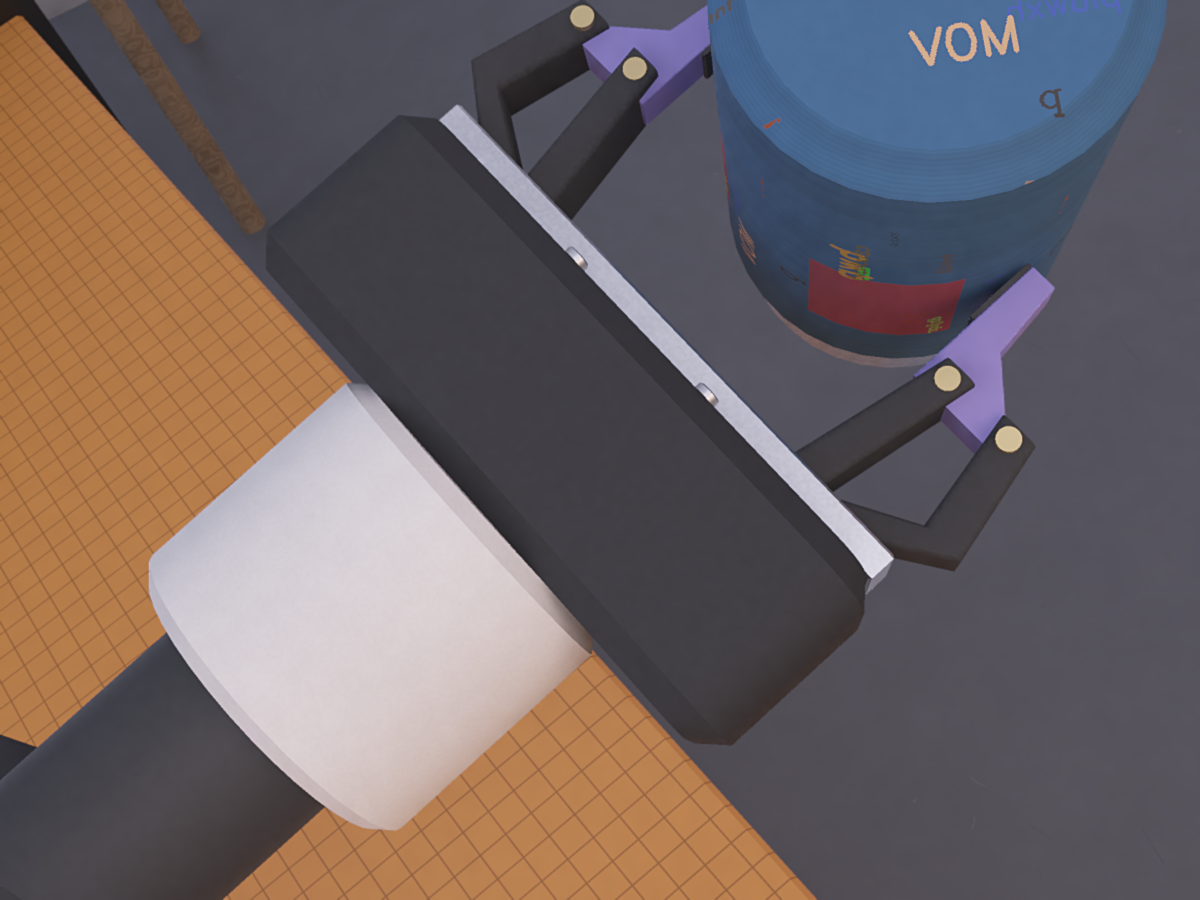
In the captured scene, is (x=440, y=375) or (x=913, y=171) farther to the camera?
(x=440, y=375)

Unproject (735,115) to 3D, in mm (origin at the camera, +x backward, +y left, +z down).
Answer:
(-257, -22, -54)

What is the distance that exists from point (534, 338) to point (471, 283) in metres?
0.01

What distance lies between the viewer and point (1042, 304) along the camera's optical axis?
287 millimetres

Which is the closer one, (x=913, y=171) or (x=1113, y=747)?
(x=913, y=171)

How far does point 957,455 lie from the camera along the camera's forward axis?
1.32m

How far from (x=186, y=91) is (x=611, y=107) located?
1.72 m

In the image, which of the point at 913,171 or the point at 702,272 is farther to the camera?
the point at 702,272

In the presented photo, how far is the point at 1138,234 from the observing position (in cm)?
139.7

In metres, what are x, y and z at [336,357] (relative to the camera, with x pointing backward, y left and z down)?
(-1.583, 0.262, -0.092)

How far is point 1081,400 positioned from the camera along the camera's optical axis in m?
1.32

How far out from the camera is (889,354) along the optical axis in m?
0.33

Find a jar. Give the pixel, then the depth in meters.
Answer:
[914,152], 0.238 meters

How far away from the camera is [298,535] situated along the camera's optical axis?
264mm

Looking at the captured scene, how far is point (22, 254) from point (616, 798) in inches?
15.71

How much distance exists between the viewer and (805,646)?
261mm

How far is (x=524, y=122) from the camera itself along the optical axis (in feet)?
5.60

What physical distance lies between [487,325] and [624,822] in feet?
0.80
